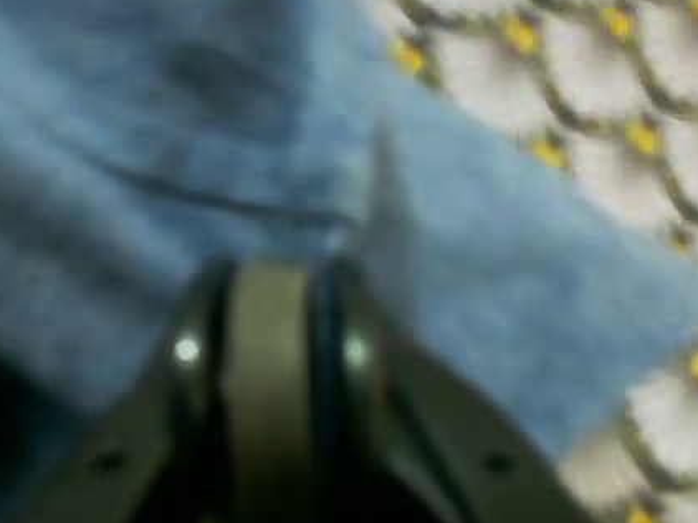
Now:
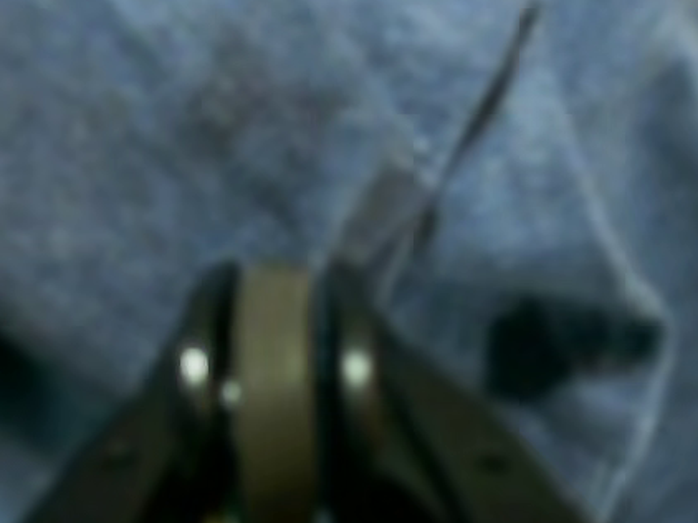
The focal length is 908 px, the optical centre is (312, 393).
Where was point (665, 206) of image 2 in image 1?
hidden
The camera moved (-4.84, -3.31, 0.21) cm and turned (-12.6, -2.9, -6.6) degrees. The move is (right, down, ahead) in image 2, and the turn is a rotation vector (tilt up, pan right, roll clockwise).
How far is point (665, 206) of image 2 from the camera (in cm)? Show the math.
Match in image 1: hidden, so can't triangulate
Depth ≈ 12.9 cm
